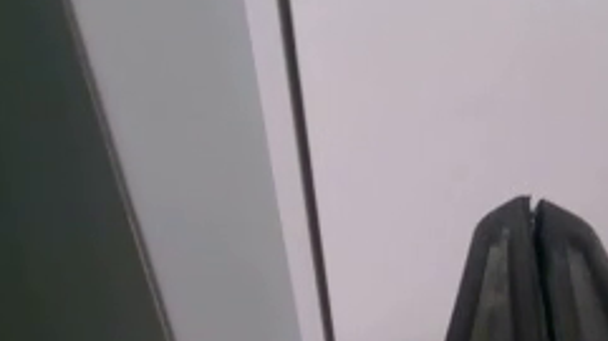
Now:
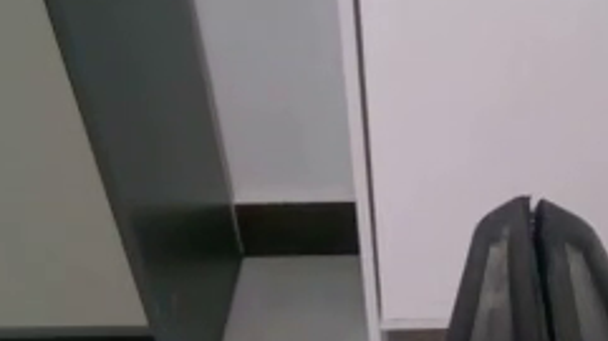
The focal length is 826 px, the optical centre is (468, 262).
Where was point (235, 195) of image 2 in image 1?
out of view
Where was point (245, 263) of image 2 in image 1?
out of view
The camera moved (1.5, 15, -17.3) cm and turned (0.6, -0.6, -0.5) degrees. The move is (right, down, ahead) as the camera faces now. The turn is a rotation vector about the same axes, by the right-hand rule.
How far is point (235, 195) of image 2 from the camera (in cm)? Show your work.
In image 1: out of view, so can't triangulate
Estimated depth ≈ 81.5 cm
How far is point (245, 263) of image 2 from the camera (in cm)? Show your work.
In image 1: out of view, so can't triangulate
Estimated depth ≈ 83.6 cm
